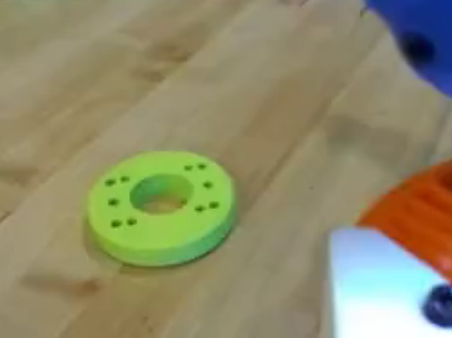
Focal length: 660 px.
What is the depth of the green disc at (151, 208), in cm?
38.8
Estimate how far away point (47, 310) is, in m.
0.352
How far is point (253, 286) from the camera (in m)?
0.368
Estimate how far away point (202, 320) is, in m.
0.348
